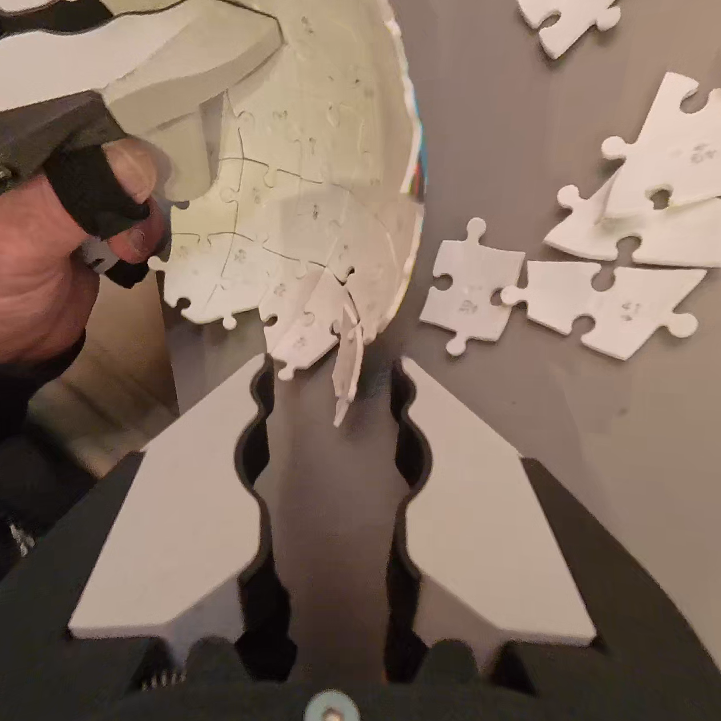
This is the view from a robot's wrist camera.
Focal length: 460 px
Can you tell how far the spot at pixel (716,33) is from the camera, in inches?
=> About 5.1 inches.
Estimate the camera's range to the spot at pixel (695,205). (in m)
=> About 0.122 metres.
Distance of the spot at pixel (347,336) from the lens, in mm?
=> About 159 millimetres.
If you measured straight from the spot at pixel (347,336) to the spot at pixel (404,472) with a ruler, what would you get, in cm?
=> About 6.3 centimetres.
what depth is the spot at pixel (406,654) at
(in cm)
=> About 13.5 centimetres.
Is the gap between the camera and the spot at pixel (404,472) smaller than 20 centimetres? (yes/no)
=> Yes.
